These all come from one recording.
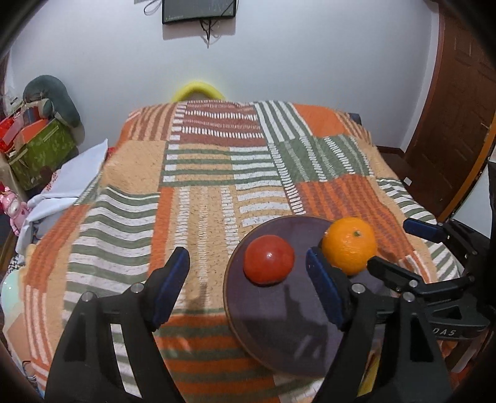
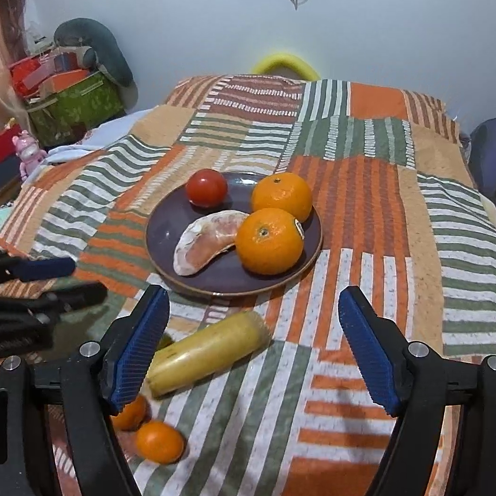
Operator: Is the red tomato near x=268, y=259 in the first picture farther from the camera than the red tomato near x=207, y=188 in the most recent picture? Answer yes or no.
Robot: no
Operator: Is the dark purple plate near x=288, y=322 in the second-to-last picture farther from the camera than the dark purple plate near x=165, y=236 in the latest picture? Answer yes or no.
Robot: no
